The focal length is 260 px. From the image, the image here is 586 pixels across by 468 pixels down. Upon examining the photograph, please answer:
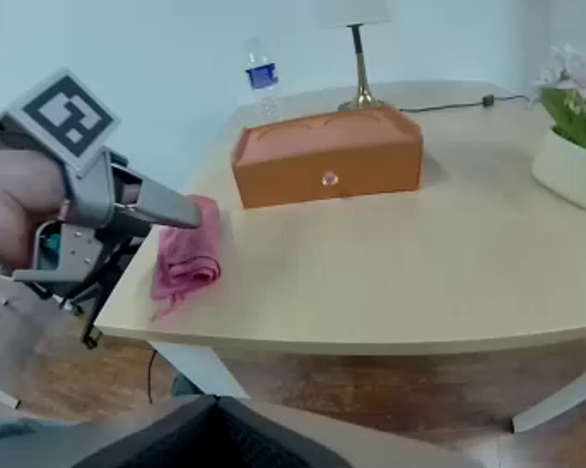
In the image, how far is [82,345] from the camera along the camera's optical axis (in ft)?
3.166

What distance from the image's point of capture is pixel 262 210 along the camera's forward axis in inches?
14.36

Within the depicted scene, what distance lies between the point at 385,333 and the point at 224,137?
0.661m

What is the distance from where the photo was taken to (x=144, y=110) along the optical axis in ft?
3.266

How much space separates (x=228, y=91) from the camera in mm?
971

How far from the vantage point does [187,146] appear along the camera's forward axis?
1107mm

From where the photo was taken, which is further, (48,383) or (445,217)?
(48,383)

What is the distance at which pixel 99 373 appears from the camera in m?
0.849

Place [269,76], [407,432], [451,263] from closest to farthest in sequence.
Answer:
1. [451,263]
2. [269,76]
3. [407,432]

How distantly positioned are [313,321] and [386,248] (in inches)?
4.62

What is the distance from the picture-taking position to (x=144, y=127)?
104.4 cm

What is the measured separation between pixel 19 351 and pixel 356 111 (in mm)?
2094

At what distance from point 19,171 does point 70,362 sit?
1403 mm

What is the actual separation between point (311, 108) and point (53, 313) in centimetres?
188.0

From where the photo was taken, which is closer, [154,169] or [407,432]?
[407,432]

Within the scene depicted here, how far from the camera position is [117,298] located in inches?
10.04

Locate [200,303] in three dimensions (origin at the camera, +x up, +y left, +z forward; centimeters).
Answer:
(-7.1, 9.3, 24.4)

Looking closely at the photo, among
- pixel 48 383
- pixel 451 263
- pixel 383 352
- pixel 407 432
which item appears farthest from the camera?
pixel 48 383

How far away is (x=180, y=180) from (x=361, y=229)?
44.81 inches

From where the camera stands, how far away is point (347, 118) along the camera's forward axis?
0.407m

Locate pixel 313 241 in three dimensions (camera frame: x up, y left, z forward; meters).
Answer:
(-0.008, -0.023, 0.299)

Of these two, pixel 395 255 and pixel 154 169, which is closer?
pixel 395 255

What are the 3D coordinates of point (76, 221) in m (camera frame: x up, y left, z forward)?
(0.014, 0.147, 0.138)
